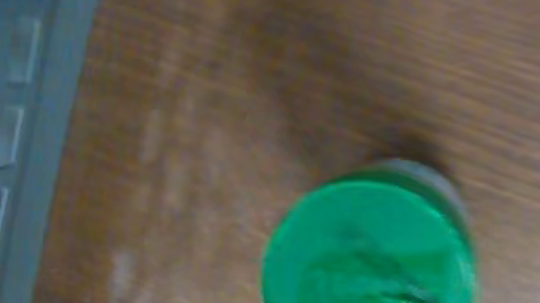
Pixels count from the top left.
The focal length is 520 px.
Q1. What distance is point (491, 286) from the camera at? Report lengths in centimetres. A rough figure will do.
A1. 21 centimetres or so.

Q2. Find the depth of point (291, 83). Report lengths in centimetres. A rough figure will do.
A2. 24 centimetres or so.

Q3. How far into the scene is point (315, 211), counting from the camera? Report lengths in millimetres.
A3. It's roughly 153 millimetres from the lens.

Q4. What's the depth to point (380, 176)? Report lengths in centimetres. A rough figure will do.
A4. Estimated at 16 centimetres.

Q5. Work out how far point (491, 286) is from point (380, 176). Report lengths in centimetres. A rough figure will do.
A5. Close to 10 centimetres.

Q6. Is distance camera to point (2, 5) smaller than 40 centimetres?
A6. Yes.

